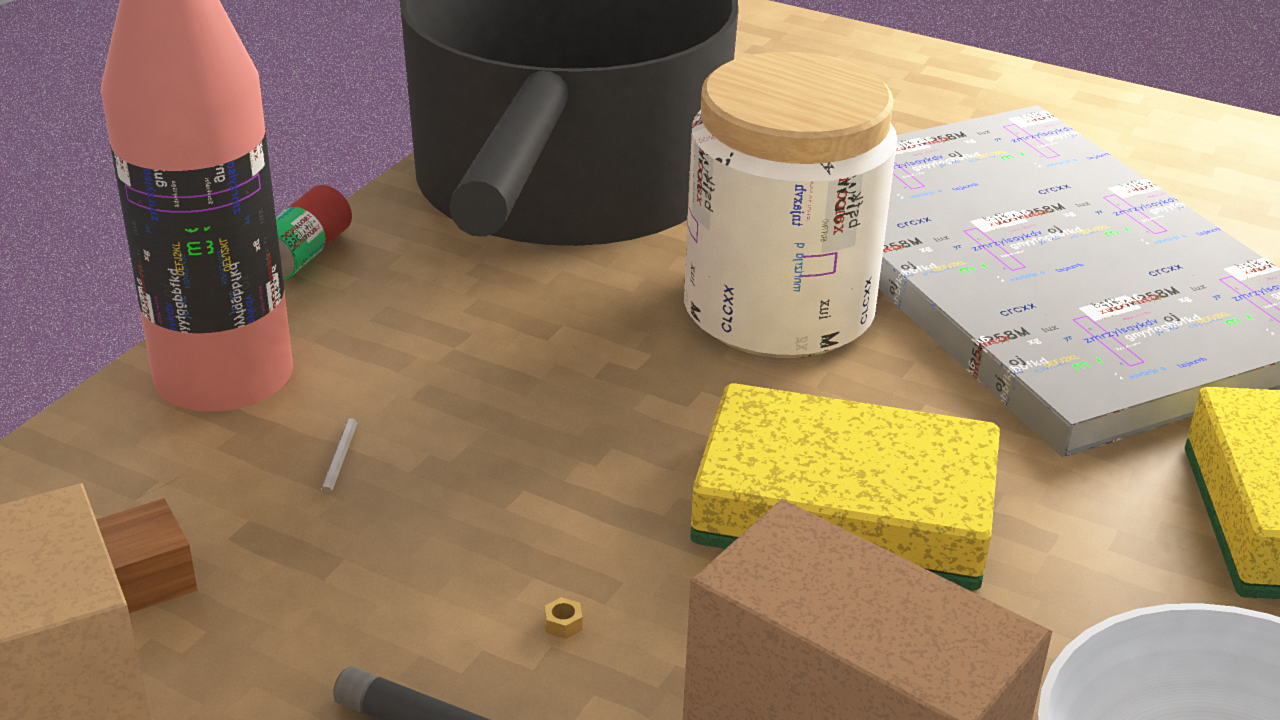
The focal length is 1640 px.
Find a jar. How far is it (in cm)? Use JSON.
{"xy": [788, 203], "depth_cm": 68.5}
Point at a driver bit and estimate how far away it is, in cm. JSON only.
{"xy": [339, 456], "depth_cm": 66.5}
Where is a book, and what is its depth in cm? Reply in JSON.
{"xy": [1072, 279], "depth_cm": 76.5}
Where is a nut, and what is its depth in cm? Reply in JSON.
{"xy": [563, 610], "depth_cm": 59.6}
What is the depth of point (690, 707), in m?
0.511
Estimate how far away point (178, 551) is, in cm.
59.1
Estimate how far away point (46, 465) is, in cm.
66.2
